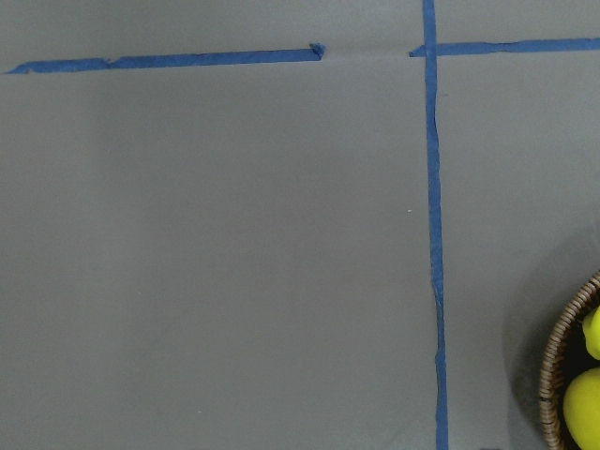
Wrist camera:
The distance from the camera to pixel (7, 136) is 36.0 centimeters.
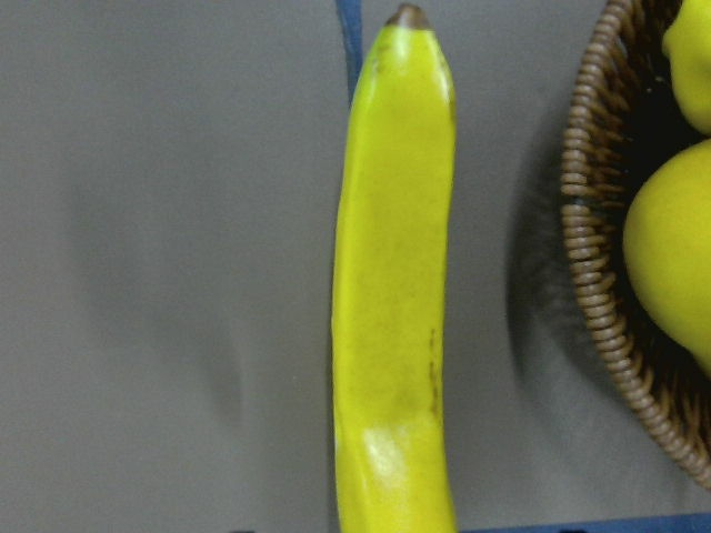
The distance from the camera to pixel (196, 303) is 19.2 centimeters.
